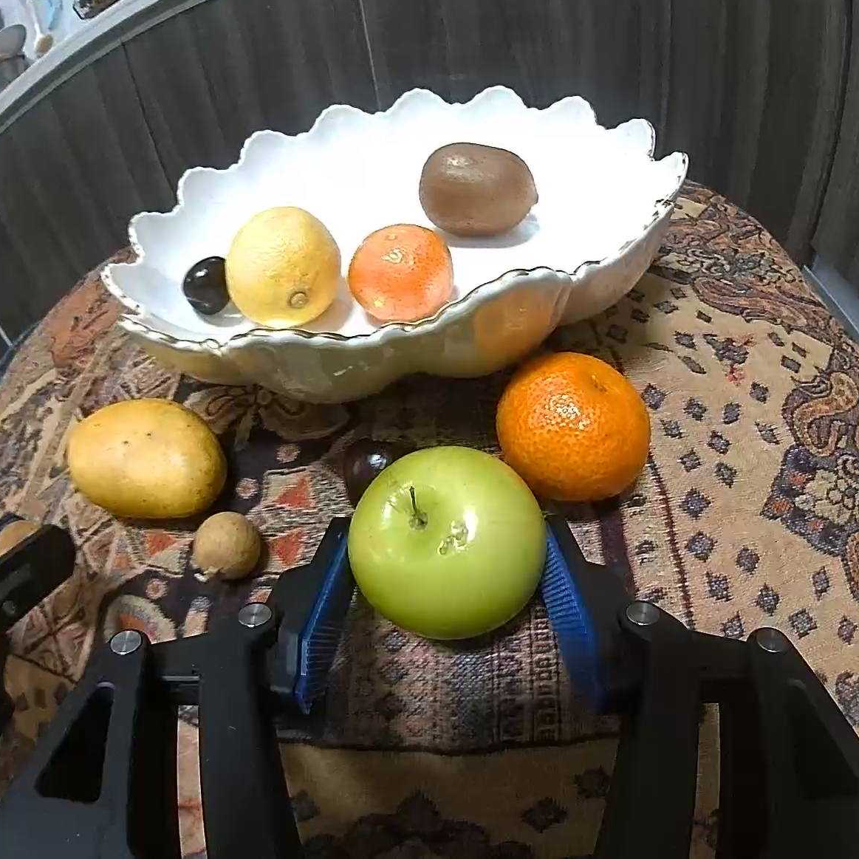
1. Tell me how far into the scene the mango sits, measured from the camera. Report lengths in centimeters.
13.6
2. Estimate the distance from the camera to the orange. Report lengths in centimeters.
11.7
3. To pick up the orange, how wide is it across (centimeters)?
4.5
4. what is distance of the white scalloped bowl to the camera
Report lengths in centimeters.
11.4
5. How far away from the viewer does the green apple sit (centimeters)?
9.4
